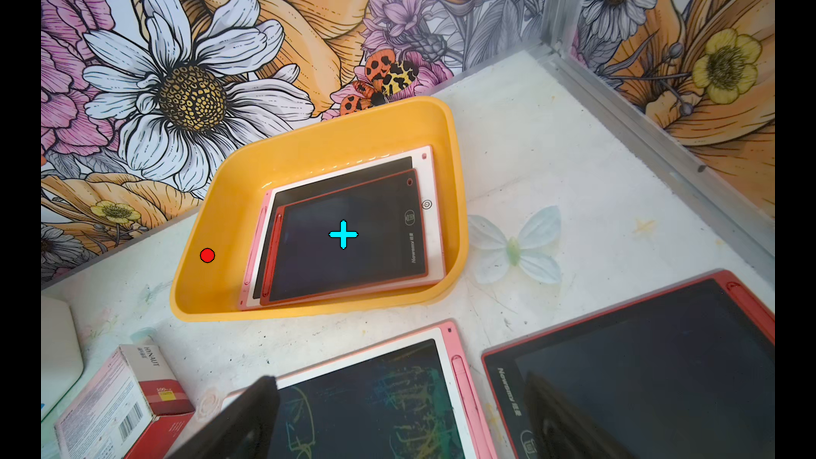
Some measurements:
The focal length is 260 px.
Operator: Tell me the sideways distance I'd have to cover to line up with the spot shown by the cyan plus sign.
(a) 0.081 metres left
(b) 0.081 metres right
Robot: a
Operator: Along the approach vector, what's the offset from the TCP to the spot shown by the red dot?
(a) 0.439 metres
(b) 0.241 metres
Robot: b
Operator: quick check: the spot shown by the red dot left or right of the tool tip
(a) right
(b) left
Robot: b
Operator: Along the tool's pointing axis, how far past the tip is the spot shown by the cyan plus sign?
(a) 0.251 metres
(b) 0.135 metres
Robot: a
